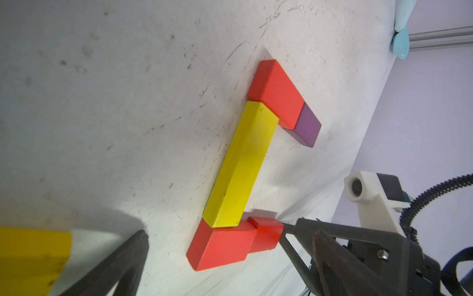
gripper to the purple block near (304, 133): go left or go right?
Right.
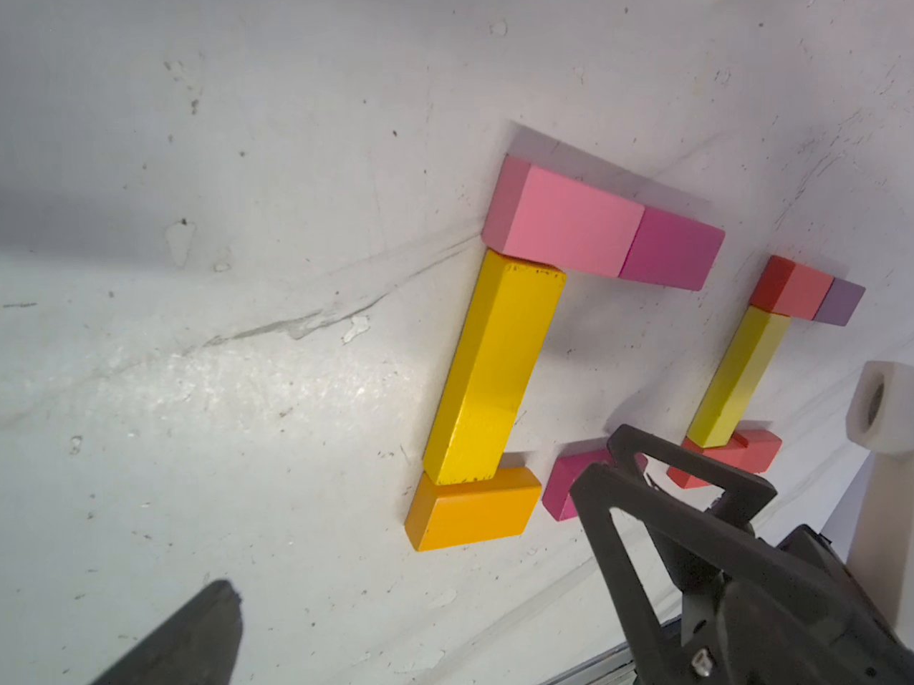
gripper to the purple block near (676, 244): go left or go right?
Right.
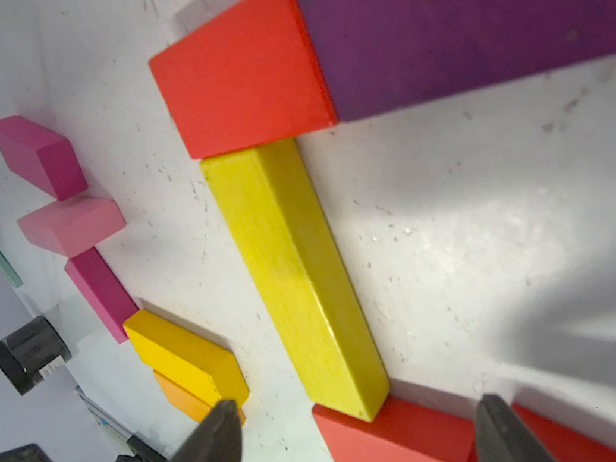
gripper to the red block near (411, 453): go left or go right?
Right.
